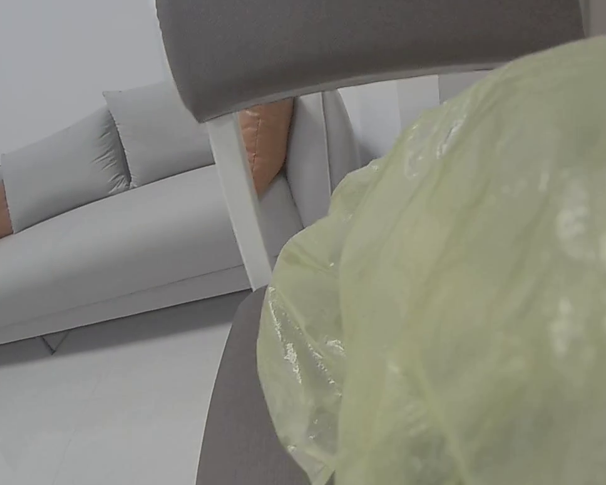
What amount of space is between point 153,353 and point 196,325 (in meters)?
0.167

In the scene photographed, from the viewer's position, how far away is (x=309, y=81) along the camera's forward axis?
0.251 meters

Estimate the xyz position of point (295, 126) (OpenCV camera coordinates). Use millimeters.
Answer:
(-25, -278, 774)

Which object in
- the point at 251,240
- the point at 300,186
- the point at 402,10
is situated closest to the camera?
the point at 402,10

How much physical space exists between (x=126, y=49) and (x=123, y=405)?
1.465 m

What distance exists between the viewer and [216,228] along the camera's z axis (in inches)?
33.05

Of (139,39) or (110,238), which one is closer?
(110,238)

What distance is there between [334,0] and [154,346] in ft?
3.570

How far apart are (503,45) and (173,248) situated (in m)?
0.838

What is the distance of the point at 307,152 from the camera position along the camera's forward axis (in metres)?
0.775

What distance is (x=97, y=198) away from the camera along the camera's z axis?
1.288 meters

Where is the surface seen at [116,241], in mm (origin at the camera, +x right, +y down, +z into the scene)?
(-517, -6, 866)

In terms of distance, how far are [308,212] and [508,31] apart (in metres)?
0.640

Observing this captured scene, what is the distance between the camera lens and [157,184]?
1.134 metres

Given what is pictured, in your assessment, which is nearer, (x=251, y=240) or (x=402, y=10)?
(x=402, y=10)

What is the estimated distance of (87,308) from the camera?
3.148ft

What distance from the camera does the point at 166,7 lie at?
22.5cm

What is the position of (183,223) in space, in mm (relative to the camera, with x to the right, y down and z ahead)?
(-310, -51, 841)

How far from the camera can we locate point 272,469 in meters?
0.147

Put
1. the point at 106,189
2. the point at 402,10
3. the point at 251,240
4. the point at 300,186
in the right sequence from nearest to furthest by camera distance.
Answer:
the point at 402,10
the point at 251,240
the point at 300,186
the point at 106,189

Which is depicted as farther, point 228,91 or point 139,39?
point 139,39

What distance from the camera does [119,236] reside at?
2.842 ft

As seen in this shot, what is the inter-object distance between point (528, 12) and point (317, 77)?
0.198 meters
